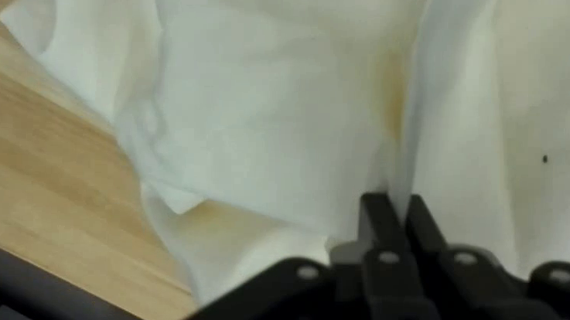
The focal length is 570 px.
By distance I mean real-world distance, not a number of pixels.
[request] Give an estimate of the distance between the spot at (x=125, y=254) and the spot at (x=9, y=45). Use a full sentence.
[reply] A string stretched from the spot at (x=125, y=254) to the spot at (x=9, y=45) would measure 17.8 cm.
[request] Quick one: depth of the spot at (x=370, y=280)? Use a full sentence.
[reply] Along the camera's viewing axis, the spot at (x=370, y=280) is 11.7 cm out.
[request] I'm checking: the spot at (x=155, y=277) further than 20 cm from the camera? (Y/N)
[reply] Y
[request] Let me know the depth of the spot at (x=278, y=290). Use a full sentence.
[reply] From where the picture was taken, the spot at (x=278, y=290) is about 11.1 cm away.
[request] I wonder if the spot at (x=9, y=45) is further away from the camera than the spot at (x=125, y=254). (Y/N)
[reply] N
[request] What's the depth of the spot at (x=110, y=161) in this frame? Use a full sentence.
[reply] The distance from the camera to the spot at (x=110, y=161) is 38.8 cm.
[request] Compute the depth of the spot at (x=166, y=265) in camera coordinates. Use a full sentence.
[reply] The distance from the camera to the spot at (x=166, y=265) comes out to 44.3 cm.
